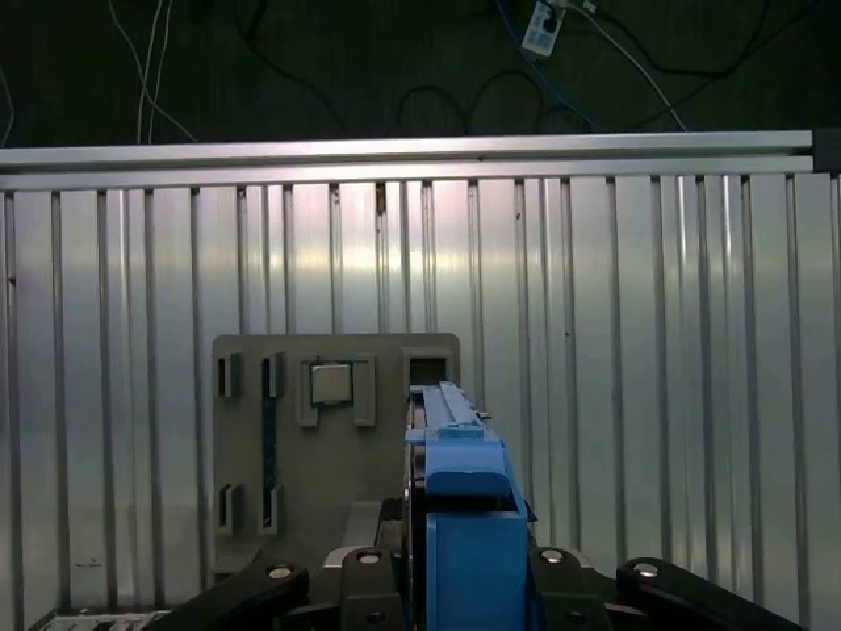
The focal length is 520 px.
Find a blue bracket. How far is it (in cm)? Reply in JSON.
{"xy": [477, 548], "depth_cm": 11.1}
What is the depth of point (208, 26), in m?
1.289
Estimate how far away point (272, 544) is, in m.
0.437
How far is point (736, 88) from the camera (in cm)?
132.3
